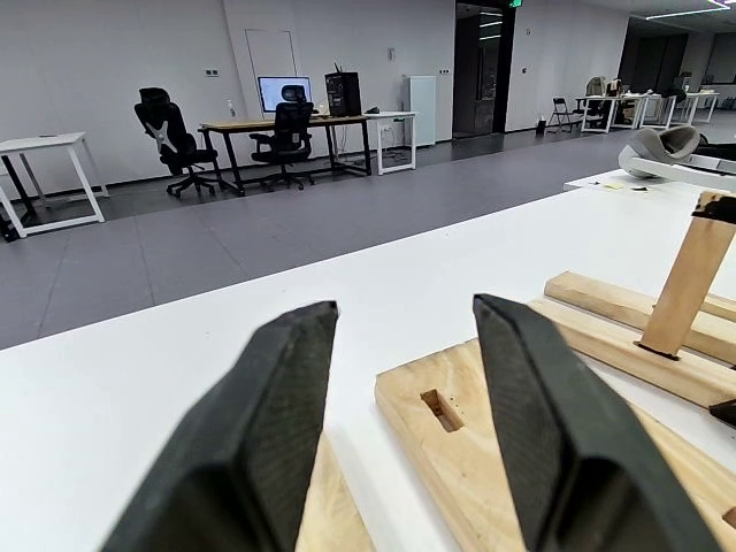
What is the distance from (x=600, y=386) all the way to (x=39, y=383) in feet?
1.351

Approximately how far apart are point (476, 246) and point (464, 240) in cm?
2.6

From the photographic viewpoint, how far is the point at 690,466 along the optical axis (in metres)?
0.177

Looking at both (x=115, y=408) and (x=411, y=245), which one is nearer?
(x=115, y=408)

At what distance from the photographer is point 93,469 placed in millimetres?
226

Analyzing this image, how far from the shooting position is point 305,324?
77 millimetres

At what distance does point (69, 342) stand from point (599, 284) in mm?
532

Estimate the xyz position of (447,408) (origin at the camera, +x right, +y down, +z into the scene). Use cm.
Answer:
(4.0, 7.4, 22.5)

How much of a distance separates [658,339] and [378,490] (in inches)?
9.20

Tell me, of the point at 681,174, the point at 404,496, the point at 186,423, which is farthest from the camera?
the point at 681,174

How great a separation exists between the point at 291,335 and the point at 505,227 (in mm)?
565

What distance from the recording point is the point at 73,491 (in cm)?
21.3

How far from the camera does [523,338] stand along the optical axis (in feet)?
0.225

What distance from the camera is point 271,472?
2.38 inches

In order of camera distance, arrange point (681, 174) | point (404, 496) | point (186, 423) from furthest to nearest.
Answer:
1. point (681, 174)
2. point (404, 496)
3. point (186, 423)

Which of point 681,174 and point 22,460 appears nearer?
point 22,460

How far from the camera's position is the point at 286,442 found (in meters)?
0.065

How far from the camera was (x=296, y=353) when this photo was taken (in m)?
0.070

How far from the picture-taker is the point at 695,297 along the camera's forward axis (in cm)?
24.1

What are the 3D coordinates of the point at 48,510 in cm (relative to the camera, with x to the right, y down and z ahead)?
(-20.1, 12.8, 20.2)

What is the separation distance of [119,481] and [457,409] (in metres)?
0.218

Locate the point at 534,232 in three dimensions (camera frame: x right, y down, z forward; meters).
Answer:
(0.235, -0.097, 0.556)

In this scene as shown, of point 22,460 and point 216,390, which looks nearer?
point 216,390
